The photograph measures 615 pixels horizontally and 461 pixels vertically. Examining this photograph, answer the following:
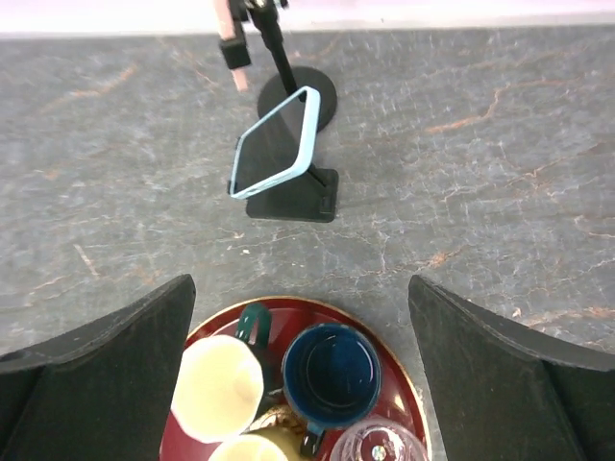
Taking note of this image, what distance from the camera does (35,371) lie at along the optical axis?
6.4cm

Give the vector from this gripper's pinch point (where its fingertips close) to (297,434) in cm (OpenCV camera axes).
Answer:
(-0.6, 16.9, 19.9)

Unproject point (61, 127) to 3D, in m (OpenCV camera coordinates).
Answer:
(-0.395, -0.168, 0.600)

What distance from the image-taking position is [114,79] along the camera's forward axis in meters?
0.610

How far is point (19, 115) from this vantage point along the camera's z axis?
626mm

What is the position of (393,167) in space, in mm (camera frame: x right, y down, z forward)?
(110, -80, 471)

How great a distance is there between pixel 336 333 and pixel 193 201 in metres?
0.278

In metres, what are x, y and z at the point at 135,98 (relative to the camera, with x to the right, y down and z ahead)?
(-0.270, -0.210, 0.589)

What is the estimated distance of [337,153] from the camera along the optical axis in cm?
49.2

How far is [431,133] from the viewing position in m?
0.476

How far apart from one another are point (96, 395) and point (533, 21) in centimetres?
63.5

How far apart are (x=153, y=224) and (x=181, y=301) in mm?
414

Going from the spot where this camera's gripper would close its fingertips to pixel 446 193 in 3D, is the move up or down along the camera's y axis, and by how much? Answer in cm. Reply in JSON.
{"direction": "up", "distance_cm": 6.6}

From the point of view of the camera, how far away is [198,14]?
60.2 centimetres

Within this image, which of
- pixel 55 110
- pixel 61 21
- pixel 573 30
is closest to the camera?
pixel 573 30

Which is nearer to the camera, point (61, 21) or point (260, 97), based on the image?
point (260, 97)

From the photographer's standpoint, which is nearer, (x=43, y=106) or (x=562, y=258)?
(x=562, y=258)

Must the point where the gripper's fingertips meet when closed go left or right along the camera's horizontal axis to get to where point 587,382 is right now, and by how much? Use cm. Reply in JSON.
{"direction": "right", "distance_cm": 4.4}

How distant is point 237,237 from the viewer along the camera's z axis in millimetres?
482

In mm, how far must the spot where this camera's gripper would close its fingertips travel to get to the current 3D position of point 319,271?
301

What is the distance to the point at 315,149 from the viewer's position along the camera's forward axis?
50.0 centimetres

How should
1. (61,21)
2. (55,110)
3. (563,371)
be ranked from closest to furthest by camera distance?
(563,371)
(55,110)
(61,21)

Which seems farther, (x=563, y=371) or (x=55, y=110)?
(x=55, y=110)

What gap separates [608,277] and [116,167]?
63.5 cm

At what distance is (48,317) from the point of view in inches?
19.61

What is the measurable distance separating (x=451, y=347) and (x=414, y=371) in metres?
0.319

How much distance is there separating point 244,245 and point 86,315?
0.753ft
